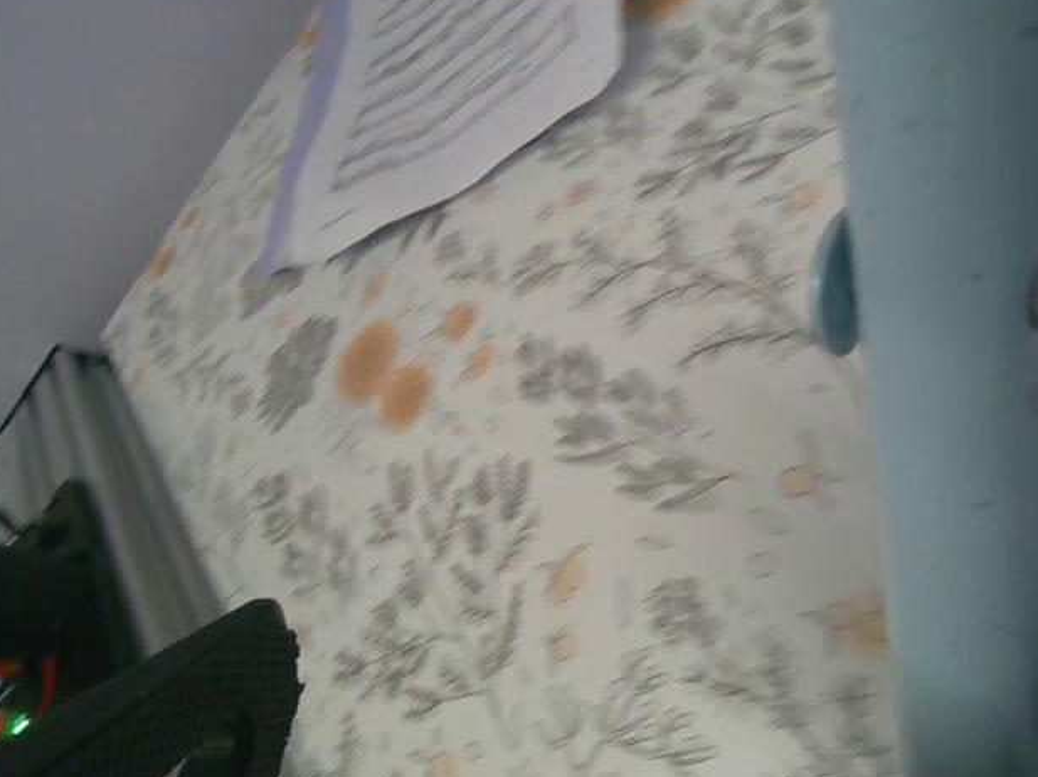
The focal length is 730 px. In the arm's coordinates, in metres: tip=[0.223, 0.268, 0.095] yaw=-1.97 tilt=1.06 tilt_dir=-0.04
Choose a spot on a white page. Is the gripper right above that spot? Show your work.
White page: at (470, 58)
Going straight down, the gripper lands at: (853, 705)
Gap right in the picture ≈ -0.149 m
Gap up in the picture ≈ 0.315 m
Picture right, in the arm's axes = (cos(yaw), sin(yaw)) = (cos(-1.97), sin(-1.97)) = (-0.389, -0.921)
Picture up, in the arm's axes = (-sin(yaw), cos(yaw)) = (0.921, -0.389)
Move = gap right × picture right + gap up × picture up = -0.149 × (-0.389, -0.921) + 0.315 × (0.921, -0.389) = (0.348, 0.015) m
Target = tip + move = (0.223, 0.268) + (0.348, 0.015) = (0.571, 0.283) m
Length of the move = √(0.348² + 0.015²) = 0.348 m
Lined up (within 0.02 m)? 0.348 ≥ 0.02, so no
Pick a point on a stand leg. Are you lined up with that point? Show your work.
Stand leg: at (949, 46)
Going straight down, the gripper lands at: (853, 705)
Gap right in the picture ≈ 0.055 m
Gap up in the picture ≈ 0.024 m
Picture right, in the arm's axes = (cos(yaw), sin(yaw)) = (cos(-1.97), sin(-1.97)) = (-0.389, -0.921)
Picture up, in the arm's axes = (-sin(yaw), cos(yaw)) = (0.921, -0.389)
Move = gap right × picture right + gap up × picture up = 0.055 × (-0.389, -0.921) + 0.024 × (0.921, -0.389) = (0.001, -0.060) m
Target = tip + move = (0.223, 0.268) + (0.001, -0.060) = (0.224, 0.208) m
Length of the move = √(0.001² + (-0.060)²) = 0.060 m
Lined up (within 0.02 m)? 0.060 ≥ 0.02, so no
